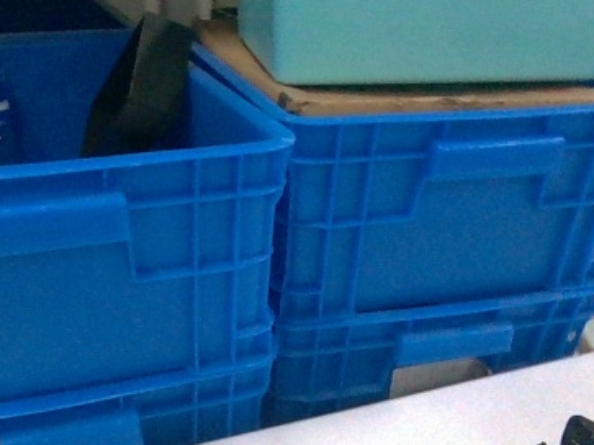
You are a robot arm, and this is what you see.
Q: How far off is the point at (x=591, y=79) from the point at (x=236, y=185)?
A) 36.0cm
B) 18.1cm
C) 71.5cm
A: A
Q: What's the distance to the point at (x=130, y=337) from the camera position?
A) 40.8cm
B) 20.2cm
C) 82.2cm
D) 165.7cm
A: A
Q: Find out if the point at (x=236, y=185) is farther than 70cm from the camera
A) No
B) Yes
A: A
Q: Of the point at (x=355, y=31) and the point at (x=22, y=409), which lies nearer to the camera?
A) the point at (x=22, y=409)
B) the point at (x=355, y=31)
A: A
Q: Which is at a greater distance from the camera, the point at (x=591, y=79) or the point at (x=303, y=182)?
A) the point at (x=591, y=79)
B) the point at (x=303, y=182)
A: A
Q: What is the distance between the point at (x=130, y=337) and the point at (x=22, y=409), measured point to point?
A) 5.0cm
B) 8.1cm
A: B
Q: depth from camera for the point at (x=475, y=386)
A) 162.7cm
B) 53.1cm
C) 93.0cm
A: B
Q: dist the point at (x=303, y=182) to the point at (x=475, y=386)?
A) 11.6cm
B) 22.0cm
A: B
